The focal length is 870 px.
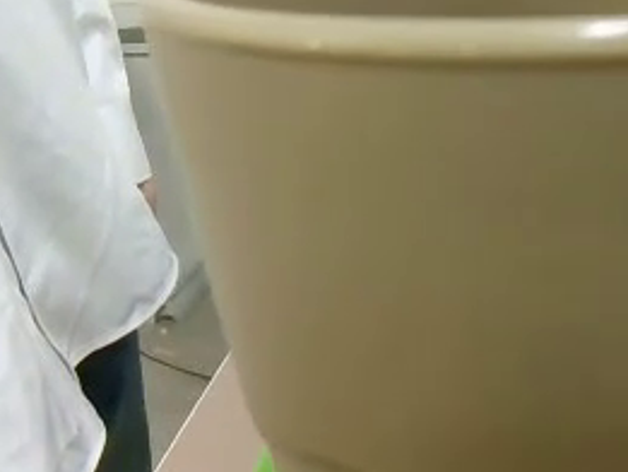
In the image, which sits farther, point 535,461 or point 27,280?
point 27,280

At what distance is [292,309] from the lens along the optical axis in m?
0.070

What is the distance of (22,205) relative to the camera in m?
0.449

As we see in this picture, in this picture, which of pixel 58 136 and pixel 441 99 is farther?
pixel 58 136

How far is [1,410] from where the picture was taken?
0.355 metres

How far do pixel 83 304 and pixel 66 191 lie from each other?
2.65 inches

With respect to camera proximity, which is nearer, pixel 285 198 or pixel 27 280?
pixel 285 198

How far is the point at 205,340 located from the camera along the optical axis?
1.870 m

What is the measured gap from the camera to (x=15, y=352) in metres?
0.368

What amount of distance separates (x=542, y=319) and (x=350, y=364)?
0.055 feet

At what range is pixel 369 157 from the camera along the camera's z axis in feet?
0.188

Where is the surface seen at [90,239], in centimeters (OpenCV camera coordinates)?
(-12.9, 0.4, 49.3)

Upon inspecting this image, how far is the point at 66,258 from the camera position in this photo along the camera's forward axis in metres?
0.481

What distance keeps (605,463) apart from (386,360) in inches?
0.78

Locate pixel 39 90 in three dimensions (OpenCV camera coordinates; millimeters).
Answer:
(-148, -74, 449)

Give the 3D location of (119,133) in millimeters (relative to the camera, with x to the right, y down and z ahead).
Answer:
(-124, -62, 541)

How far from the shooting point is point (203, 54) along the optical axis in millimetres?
62

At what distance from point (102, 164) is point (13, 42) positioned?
0.096 metres

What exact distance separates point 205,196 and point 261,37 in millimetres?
18

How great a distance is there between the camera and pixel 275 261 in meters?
0.068
